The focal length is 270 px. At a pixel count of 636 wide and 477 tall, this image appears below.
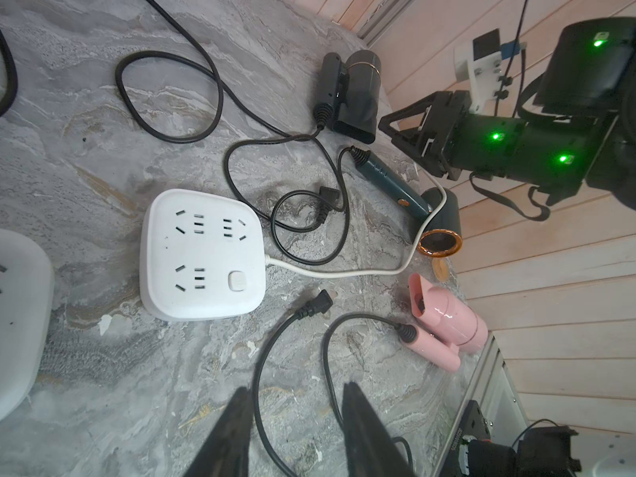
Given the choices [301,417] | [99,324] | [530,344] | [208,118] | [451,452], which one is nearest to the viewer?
[99,324]

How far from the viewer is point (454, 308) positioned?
16.14 inches

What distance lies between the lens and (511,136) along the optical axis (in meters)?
0.284

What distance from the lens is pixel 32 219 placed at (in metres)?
0.162

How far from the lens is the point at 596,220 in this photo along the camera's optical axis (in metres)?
0.516

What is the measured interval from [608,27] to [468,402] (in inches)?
19.53

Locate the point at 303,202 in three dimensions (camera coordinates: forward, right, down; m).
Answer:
(0.342, -0.020, -0.042)

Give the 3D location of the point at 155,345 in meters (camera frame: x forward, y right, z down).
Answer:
(0.189, -0.122, 0.075)

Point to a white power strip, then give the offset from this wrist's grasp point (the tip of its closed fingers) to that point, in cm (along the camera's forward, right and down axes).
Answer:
(204,251), offset (11.0, -8.2, -4.2)

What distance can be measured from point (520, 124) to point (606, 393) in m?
0.594

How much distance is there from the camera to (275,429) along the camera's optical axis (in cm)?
23.4

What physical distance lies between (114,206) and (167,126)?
9.1 cm

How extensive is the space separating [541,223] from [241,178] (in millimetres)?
590

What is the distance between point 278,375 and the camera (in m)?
0.252

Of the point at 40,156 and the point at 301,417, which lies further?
the point at 301,417

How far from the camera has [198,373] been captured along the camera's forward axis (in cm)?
20.4

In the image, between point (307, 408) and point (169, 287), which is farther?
point (307, 408)

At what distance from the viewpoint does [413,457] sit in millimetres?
349
